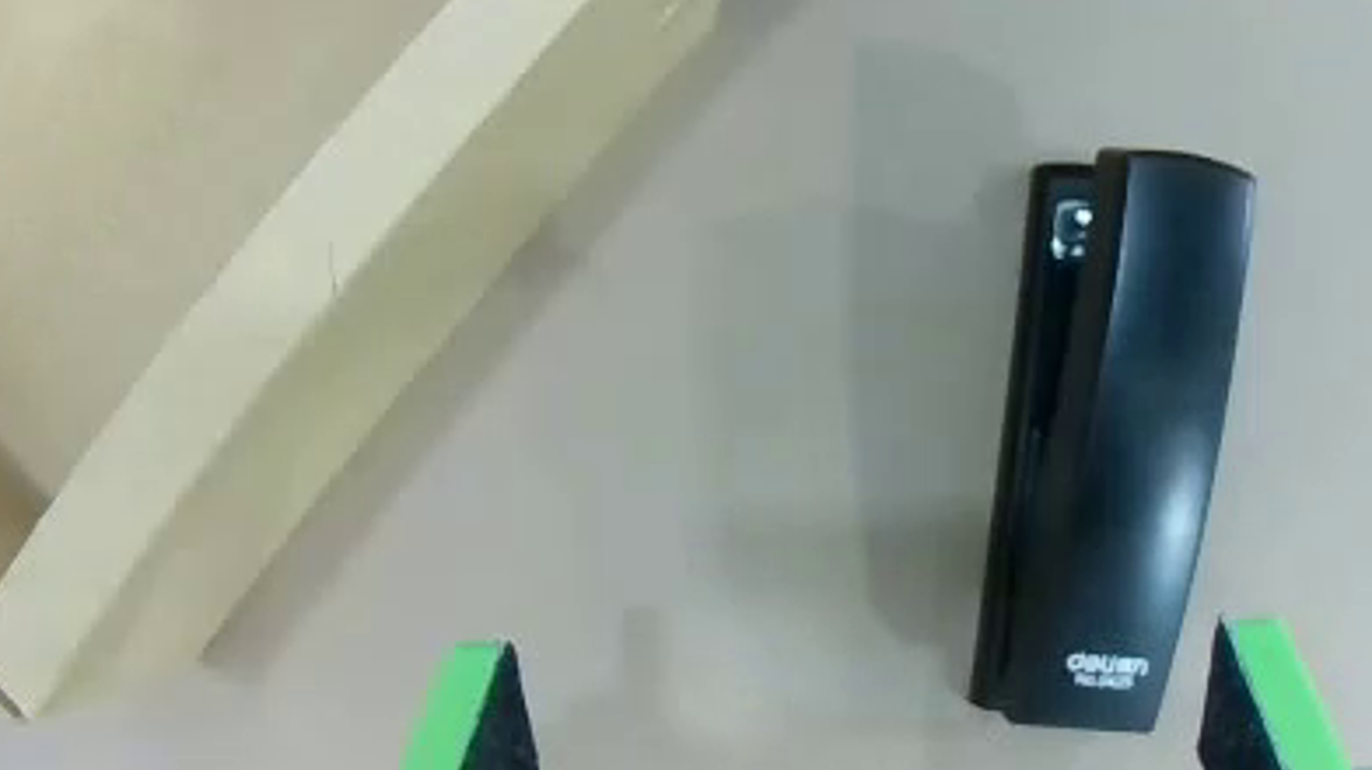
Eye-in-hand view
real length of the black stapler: 109mm
